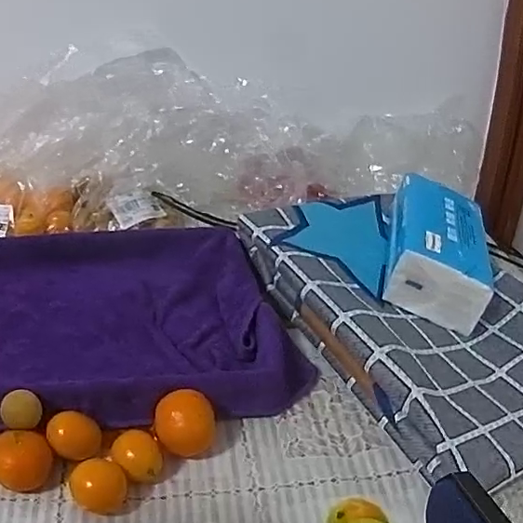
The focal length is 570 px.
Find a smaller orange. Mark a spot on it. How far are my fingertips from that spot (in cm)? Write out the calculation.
Where the fingertips would meet: at (187, 465), depth ≈ 12.9 cm
Smaller orange: at (98, 483), depth ≈ 32.5 cm
Forward = object depth − fingertip depth = 32.5 − 12.9 = 19.6 cm
Right of the fingertips ≈ -5.1 cm
Down from the fingertips ≈ 6.7 cm
Distance = √(forward² + right² + down²) = √(19.6² + (-5.1)² + 6.7²) = 21.3 cm
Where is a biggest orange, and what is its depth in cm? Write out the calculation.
Pixel: (185, 416)
Opposite edges: (184, 389), (184, 456)
Apparent size = 456 − 389 = 67 px
Actual size ≈ 4.3 cm
Distance from the camera = focal length × actual size ÷ apparent size = 570 × 4.3 ÷ 67 = 36.6 cm
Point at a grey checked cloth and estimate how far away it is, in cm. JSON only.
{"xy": [490, 404], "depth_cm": 37.3}
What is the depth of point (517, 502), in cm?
32.3
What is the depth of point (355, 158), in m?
0.648
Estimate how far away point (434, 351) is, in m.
0.421
